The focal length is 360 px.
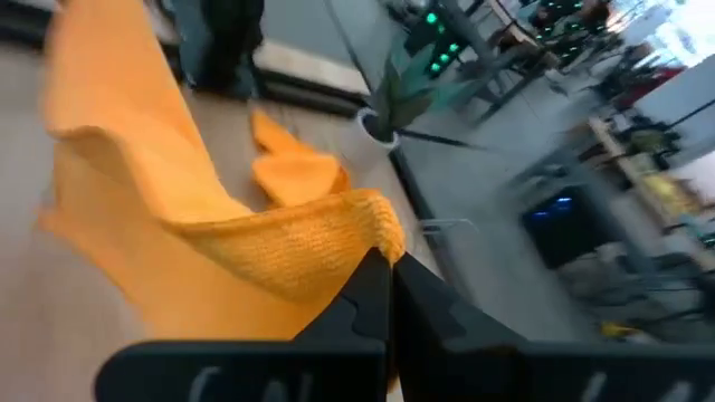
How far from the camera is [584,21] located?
2.997m

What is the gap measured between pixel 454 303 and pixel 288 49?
823 mm

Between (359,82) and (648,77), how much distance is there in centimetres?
390.1

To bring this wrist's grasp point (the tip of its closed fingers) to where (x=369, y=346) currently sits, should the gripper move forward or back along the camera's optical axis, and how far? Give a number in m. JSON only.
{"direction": "back", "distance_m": 0.075}

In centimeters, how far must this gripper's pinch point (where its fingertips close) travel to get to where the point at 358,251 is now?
1.4

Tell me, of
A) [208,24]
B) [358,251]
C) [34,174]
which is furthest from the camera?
[208,24]

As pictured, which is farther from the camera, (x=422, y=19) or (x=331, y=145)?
(x=422, y=19)

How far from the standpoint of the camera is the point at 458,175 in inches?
103.91

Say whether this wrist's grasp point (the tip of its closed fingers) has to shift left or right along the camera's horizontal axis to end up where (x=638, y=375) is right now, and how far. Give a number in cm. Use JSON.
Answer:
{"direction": "right", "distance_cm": 1.7}

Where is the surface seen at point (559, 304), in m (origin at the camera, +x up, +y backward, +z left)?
(-0.699, -2.448, -1.367)

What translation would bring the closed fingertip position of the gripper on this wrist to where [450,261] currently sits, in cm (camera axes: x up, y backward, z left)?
(-10.1, -61.0, -17.3)

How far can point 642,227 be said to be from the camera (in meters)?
2.420

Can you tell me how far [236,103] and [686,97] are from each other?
117.34 inches

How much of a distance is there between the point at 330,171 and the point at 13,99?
15.66 inches

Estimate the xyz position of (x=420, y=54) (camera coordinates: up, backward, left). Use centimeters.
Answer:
(24.5, -59.8, -10.3)

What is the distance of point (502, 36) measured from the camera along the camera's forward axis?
8.081 feet

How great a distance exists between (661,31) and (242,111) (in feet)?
14.318

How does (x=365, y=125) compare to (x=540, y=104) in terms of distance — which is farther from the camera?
(x=540, y=104)

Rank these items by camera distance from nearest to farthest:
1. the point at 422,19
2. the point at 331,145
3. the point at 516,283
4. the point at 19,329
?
the point at 19,329 < the point at 331,145 < the point at 516,283 < the point at 422,19

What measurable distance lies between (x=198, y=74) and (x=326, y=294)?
1.870 ft

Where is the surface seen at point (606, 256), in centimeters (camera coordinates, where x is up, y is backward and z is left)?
(-37.4, -245.4, -169.4)

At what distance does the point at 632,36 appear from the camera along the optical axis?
3.484m

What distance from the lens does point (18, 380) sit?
0.302m

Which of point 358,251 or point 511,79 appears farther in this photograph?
point 511,79

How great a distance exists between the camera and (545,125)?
12.208 feet

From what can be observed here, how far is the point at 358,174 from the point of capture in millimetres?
711

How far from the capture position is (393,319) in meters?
0.085
